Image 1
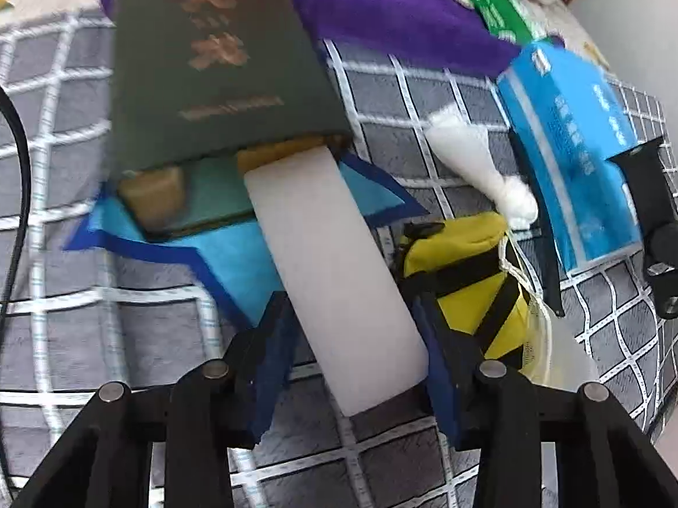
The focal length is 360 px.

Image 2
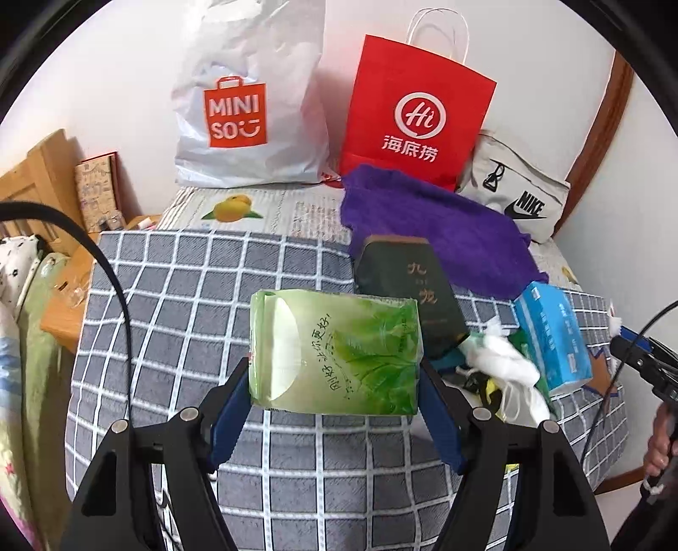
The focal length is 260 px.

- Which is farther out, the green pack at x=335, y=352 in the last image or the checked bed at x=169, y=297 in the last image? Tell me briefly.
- Looks like the checked bed.
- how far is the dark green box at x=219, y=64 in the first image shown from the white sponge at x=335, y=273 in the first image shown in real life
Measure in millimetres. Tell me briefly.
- Looks like 76mm.
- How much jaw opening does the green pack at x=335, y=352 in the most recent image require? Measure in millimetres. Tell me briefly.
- 49mm
